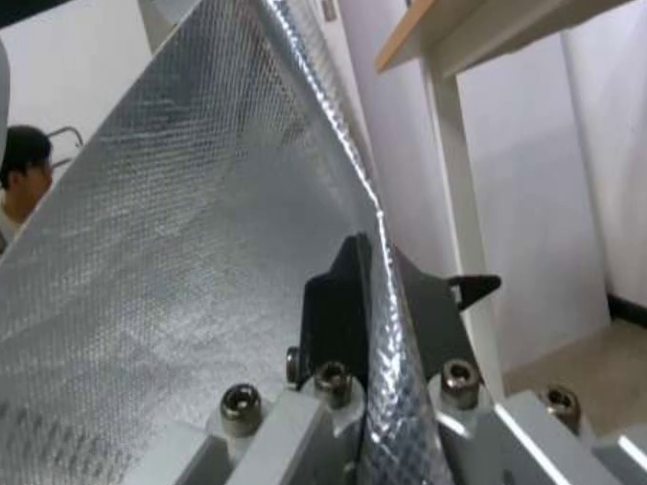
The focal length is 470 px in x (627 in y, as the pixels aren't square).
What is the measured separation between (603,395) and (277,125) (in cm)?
123.2

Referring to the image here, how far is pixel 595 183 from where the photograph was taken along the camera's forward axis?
4.281ft

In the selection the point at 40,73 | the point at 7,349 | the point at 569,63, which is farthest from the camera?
the point at 40,73

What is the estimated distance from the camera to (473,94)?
125.6cm

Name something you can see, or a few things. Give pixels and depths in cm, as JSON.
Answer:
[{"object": "bag", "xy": [185, 266], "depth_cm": 16.6}]

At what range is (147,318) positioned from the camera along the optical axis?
0.166 m

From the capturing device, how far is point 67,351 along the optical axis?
0.160m

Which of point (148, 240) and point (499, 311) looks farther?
point (499, 311)

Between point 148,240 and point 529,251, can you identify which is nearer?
point 148,240

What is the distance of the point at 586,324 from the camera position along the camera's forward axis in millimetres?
1353

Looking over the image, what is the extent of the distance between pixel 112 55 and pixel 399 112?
2.381 m

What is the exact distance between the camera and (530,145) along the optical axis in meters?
1.288

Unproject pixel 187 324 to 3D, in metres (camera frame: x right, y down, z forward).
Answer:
(-0.049, 0.023, 0.170)

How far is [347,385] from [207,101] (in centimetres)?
9.1

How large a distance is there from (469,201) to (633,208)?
64.0 centimetres

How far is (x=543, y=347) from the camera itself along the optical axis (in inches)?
53.30

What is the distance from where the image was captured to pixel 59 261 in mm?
156

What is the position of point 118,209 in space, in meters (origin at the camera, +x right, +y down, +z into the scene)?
(-0.069, -0.008, 0.157)
